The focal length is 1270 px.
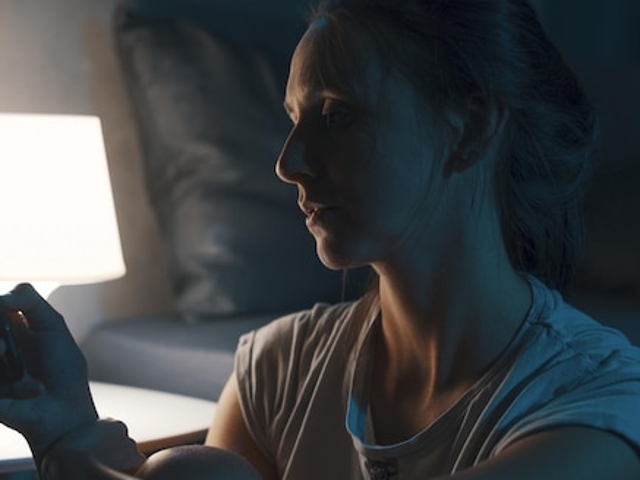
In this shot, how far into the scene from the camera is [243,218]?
2.26 metres

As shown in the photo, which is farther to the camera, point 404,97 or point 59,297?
point 59,297

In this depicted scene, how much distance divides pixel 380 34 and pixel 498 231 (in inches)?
8.9

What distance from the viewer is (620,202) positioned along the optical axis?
8.29 feet

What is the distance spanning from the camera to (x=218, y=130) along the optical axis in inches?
89.1

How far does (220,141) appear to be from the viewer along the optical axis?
2.26 meters

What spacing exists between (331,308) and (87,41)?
3.75 ft

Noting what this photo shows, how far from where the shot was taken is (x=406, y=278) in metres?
1.20

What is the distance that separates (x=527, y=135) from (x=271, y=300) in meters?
1.12

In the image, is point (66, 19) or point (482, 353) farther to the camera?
point (66, 19)

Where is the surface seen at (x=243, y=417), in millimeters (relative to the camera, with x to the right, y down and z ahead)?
(-83, 194, 1388)

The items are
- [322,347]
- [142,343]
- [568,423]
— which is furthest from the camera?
[142,343]

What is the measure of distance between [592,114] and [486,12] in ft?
0.59

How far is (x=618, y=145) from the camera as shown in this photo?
2831 millimetres

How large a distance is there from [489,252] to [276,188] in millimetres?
1097

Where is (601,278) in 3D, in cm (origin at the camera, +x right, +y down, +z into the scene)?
(55, 8, 251)

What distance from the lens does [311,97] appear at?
46.5 inches

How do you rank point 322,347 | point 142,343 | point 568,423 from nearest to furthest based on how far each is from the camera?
point 568,423, point 322,347, point 142,343

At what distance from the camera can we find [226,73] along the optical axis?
229 centimetres

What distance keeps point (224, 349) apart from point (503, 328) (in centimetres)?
88

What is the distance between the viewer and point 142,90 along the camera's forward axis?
2302 millimetres

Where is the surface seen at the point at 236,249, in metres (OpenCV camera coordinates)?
(-0.15, 0.02, 2.25)
